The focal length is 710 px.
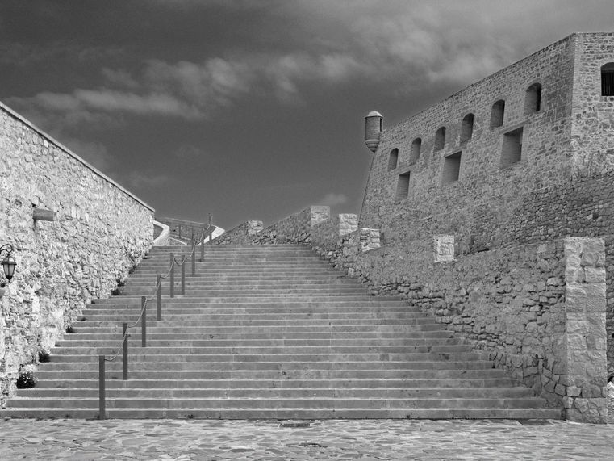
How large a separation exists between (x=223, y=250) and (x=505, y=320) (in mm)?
8177

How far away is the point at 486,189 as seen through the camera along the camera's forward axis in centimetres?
2474

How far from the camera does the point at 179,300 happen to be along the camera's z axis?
13673 millimetres

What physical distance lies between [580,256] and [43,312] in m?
8.07

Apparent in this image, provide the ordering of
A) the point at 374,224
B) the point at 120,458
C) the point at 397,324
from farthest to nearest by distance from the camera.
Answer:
1. the point at 374,224
2. the point at 397,324
3. the point at 120,458

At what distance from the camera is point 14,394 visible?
1001 cm

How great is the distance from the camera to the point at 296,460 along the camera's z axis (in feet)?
22.6

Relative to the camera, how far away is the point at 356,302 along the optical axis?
13557 millimetres

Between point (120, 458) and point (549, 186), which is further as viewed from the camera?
point (549, 186)

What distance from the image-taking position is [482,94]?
26.2m

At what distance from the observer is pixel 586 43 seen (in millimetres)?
22335

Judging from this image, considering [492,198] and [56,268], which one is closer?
[56,268]

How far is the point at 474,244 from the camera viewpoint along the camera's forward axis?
23.6 meters

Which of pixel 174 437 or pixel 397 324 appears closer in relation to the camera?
pixel 174 437

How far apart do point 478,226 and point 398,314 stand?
38.3 ft

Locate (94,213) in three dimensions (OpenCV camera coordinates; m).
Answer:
(-4.16, -0.33, 13.67)

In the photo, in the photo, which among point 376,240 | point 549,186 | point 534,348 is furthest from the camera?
point 549,186

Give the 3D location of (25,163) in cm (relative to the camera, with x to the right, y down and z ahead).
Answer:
(-434, -103, 1070)

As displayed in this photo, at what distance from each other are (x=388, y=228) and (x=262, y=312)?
60.8ft

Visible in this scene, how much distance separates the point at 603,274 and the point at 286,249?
8.98m

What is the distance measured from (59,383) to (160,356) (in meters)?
1.61

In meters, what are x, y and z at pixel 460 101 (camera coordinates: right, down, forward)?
(5.86, -4.95, 27.57)

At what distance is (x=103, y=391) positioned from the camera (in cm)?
943
